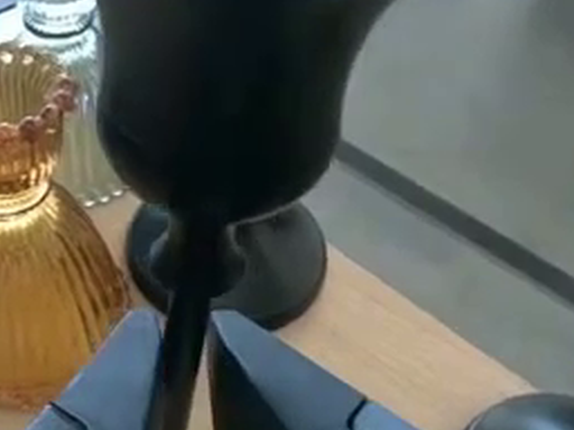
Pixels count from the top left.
Is the camera closer to the surface at [554, 14] than to the surface at [539, 92]?
No
Is the camera more than 0.6 m away from the surface at [110, 202]?
No
Is the camera more than 3 m away from the surface at [332, 187]?
No
From this vantage point, how far off is the surface at [458, 162]? Roughly is fine.
2.0 m
What is the distance between the camera and the surface at [386, 126]? Roughly is fine.
2.0 m
please estimate depth for the surface at [28, 238]
Roughly is fine.
0.2 m
